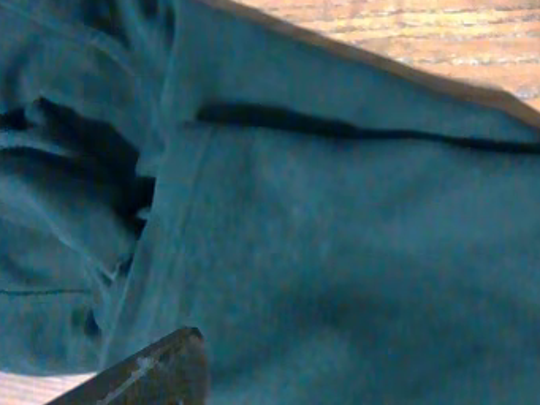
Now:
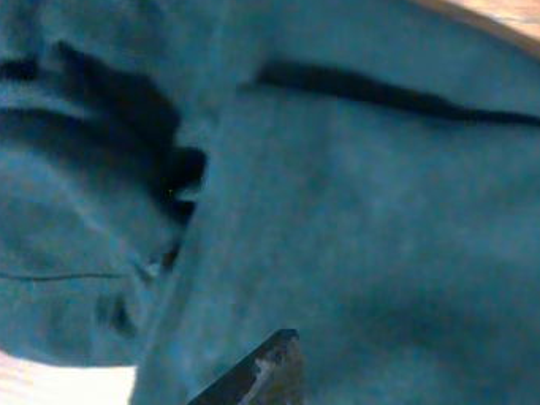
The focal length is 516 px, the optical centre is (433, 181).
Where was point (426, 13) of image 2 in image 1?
[357, 61]
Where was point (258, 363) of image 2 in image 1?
on the gripper
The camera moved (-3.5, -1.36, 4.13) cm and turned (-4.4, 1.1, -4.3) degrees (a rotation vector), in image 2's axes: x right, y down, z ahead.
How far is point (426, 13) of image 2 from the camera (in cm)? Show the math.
In image 1: (357, 61)
Lens distortion: small
Corrected for the turn = (357, 61) rotated by (4.4, -1.1, 4.3) degrees = (356, 12)
Parallax in x = 356 - 426 = -70 px
Pixels from centre = 356 - 433 = -77 px
Depth = (focal length × move right - pixels from centre × move ahead) / parallax = (516 × (-3.5) - (-77) × 4.13) / (-70) = (-1806 - (-318.01)) / (-70) = -1487.99 / (-70) = 21.3 cm
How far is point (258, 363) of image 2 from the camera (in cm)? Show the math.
In image 1: it moves with the camera, so can't triangulate
Depth ≈ 7.7 cm
